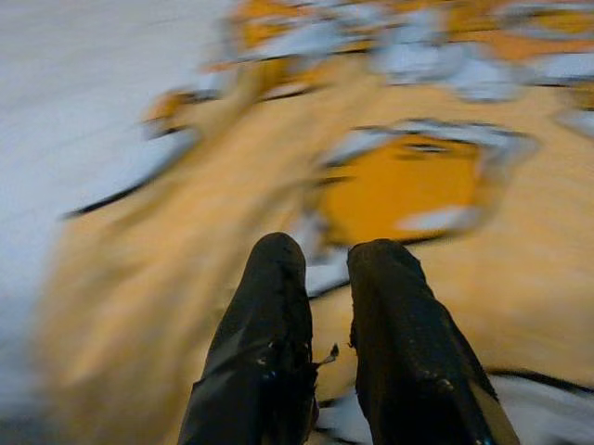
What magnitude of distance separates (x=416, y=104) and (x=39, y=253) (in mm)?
358

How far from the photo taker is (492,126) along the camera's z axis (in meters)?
0.339

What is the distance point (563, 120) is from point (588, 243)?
0.530 feet

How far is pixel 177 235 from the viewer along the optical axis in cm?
25.9

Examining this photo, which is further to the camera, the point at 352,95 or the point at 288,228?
the point at 352,95

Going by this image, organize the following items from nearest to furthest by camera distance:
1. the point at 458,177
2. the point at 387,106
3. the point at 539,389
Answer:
the point at 539,389
the point at 458,177
the point at 387,106

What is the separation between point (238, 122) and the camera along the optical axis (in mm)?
348

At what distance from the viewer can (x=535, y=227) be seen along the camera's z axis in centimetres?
24.9

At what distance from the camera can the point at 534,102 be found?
0.369 meters

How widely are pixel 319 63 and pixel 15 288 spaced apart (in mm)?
364

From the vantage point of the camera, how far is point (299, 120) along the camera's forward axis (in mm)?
352

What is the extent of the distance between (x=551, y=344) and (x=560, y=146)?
0.178m

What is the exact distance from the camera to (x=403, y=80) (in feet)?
1.370

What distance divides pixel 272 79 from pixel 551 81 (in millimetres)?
298

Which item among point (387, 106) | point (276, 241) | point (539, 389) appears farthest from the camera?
point (387, 106)

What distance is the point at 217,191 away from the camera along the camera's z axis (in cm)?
28.5

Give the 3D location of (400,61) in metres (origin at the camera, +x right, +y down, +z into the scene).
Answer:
(0.121, -0.186, 0.436)

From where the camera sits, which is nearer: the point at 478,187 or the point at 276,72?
the point at 478,187

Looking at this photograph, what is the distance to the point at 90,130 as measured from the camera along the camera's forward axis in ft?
1.388

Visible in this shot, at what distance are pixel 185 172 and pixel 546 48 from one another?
46.7 cm

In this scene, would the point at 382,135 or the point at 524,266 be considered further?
the point at 382,135

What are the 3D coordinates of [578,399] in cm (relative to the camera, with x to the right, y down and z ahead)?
(16.6, 10.4, 22.2)

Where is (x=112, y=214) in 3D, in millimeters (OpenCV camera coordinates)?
(-133, -5, 274)
